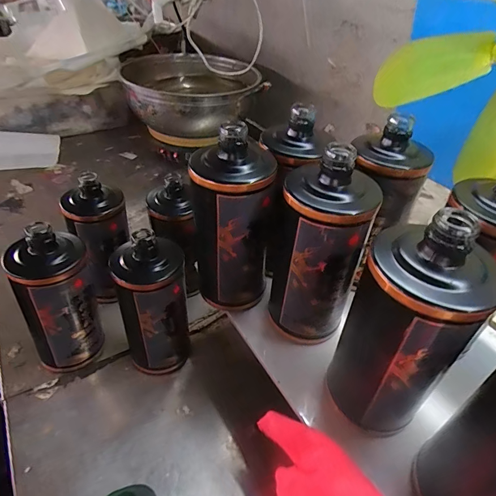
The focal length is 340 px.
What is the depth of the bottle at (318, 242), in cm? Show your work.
Edge pixels: (352, 146), (287, 336)
Physical size ≈ 19.1 cm
Size in the image = √((352 − 287)² + (336 − 146)²) = 201 px
Depth = focal length × physical size / size in the image = 340 × 19.1 / 201 = 32.3 cm
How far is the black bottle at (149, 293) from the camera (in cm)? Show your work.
Edge pixels: (144, 228), (155, 375)
Physical size ≈ 17.9 cm
Size in the image = √((155 − 144)² + (375 − 228)²) = 147 px
Depth = focal length × physical size / size in the image = 340 × 17.9 / 147 = 41.4 cm
